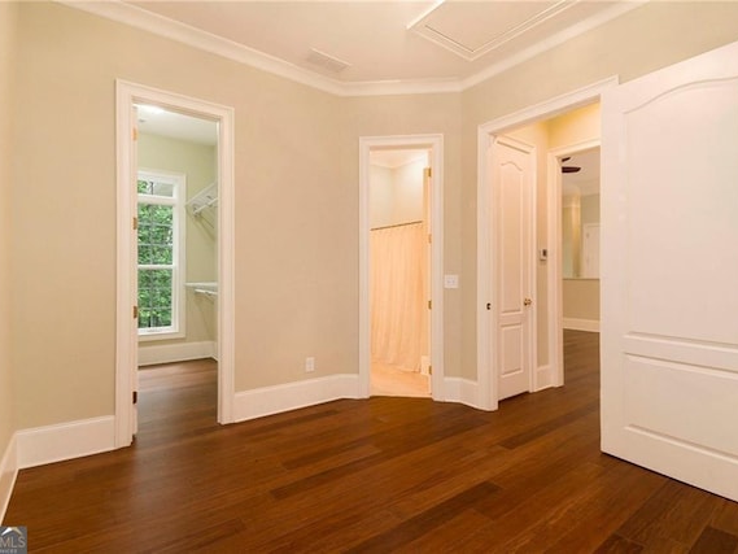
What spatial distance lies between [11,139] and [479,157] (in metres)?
3.36

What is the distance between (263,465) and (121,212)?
197cm

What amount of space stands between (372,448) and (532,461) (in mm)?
1045

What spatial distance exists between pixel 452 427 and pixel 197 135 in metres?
4.84

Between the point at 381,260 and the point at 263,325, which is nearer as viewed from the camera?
the point at 263,325

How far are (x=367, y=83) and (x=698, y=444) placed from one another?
3.63m

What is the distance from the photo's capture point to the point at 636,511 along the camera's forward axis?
1883 mm

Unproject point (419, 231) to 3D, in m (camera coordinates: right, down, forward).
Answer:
(0.64, -0.58, 4.62)

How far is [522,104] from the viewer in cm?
301

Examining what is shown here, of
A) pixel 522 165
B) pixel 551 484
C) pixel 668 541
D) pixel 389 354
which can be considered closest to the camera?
pixel 668 541

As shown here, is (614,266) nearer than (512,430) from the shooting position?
Yes

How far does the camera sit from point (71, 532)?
64.8 inches

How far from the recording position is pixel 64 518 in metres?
1.74

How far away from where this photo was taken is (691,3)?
2.13m

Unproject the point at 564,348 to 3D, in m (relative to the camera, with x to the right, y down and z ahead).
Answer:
(3.26, 1.19, 6.14)

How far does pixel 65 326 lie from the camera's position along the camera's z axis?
231 centimetres

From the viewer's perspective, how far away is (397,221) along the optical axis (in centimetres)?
597

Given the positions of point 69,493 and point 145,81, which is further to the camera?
point 145,81

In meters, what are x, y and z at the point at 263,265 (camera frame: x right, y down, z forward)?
(-0.92, -0.10, 3.13)

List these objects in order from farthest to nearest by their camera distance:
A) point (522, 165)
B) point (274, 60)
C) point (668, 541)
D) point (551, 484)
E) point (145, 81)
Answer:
point (522, 165)
point (274, 60)
point (145, 81)
point (551, 484)
point (668, 541)

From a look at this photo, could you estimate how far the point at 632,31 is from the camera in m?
2.37

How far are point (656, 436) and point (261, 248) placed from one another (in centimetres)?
306

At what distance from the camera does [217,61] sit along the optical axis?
2.89m
